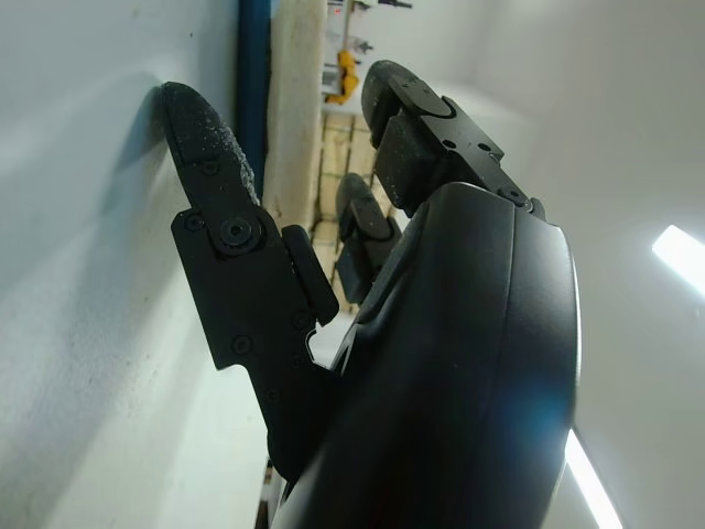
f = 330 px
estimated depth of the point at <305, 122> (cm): 14.5
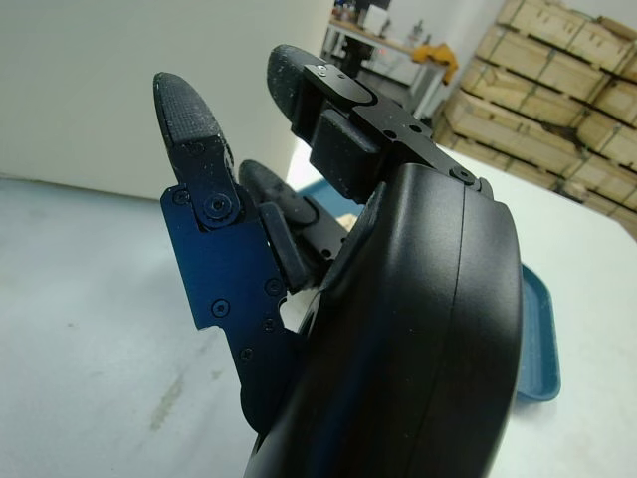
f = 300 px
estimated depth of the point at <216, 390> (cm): 15.9
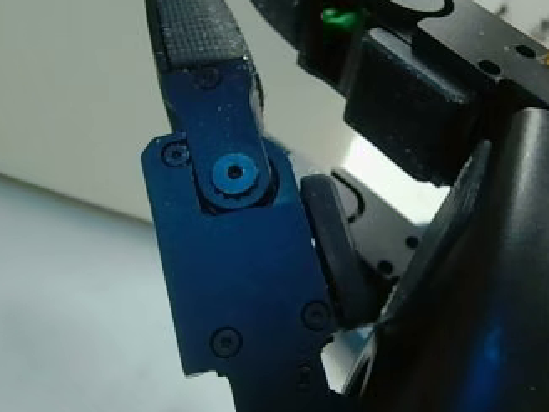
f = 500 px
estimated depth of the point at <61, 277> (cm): 23.2
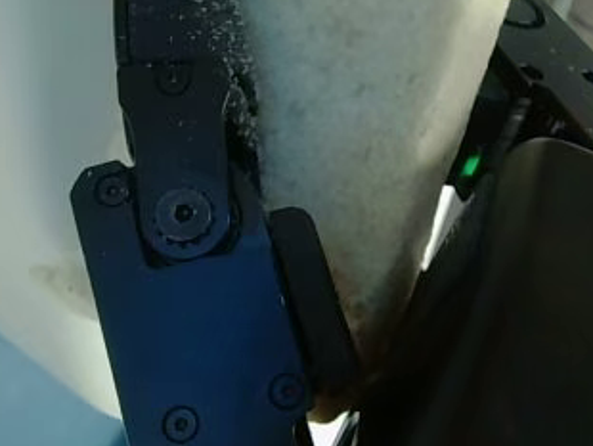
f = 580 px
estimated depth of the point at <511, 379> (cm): 5.9
